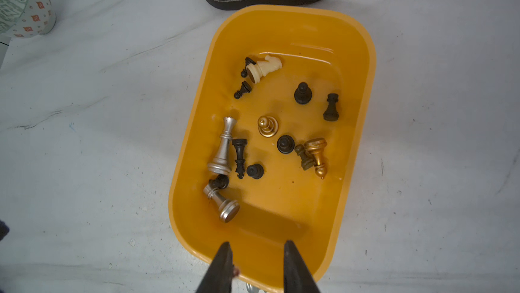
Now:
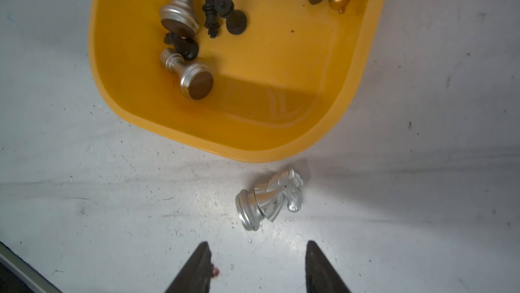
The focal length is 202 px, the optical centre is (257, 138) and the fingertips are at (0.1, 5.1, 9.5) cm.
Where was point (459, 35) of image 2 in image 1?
[389, 201]
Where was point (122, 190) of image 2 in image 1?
[157, 279]
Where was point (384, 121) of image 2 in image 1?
[351, 247]
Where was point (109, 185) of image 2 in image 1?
[146, 275]
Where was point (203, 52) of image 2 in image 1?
[232, 184]
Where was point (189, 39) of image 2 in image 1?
[223, 177]
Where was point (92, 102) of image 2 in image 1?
[138, 205]
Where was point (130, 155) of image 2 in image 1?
[168, 251]
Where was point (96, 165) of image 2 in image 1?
[136, 256]
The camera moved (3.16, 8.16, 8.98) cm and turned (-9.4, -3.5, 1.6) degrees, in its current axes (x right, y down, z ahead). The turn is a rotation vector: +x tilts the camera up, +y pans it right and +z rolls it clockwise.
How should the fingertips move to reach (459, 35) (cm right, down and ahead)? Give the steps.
Same point in image 1: (389, 201)
Lens distortion: small, but non-square pixels can throw off triangulation
Depth ≈ 12.2 cm
Right of the camera ≈ 12.3 cm
Down from the camera ≈ -5.8 cm
Offset = (right, down, depth) - fingertips = (12.3, -5.8, 12.2) - (0.1, 5.1, 9.5) = (12.2, -10.9, 2.7) cm
Would closing now pinch that exact spot? no
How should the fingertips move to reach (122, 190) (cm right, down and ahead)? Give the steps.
Same point in image 1: (157, 279)
Lens distortion: small
Without the rotation = (157, 279) rotated by (9.4, 3.5, -1.6) degrees = (183, 234)
Disparity in x = 183 - 122 = 61 px
Pixels from centre = 183 - 257 = -74 px
Depth = (focal length * move right - pixels from centre * move ahead) / disparity = (202 * 3.16 - (-74) * 8.98) / 61 = (638.32 - (-664.52)) / 61 = 1302.84 / 61 = 21.4 cm
Right of the camera ≈ -14.4 cm
Down from the camera ≈ 5.1 cm
Offset = (right, down, depth) - fingertips = (-14.4, 5.1, 21.4) - (0.1, 5.1, 9.5) = (-14.5, 0.0, 11.9) cm
Would closing now pinch that exact spot? no
